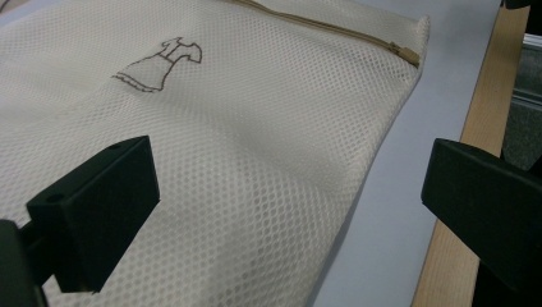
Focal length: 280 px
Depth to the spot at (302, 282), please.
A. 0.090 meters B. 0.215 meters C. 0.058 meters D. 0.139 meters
D. 0.139 meters
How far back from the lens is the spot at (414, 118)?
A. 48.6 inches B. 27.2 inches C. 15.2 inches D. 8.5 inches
D. 8.5 inches
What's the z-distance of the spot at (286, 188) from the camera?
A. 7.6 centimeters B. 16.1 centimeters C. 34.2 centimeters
B. 16.1 centimeters
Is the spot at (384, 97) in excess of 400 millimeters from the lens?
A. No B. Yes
A. No
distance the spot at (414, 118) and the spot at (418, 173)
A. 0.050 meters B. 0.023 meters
A. 0.050 meters
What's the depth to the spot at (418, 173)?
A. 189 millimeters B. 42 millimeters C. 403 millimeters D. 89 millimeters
A. 189 millimeters
